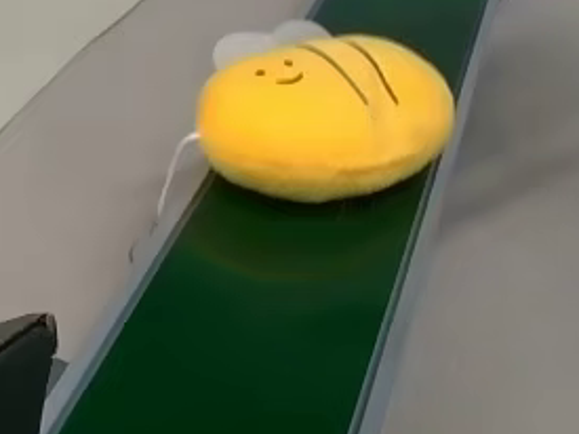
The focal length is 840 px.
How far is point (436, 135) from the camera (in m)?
0.31
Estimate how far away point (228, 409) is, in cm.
24.4
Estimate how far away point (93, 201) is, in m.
0.39
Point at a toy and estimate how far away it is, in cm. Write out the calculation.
Position in the image: (325, 121)
Opposite edges: (201, 91), (446, 141)
Apparent size = √((446 - 201)² + (141 - 91)²) = 250 px
Physical size ≈ 9.3 cm
Distance = focal length × physical size / apparent size = 840 × 9.3 / 250 = 31.2 cm
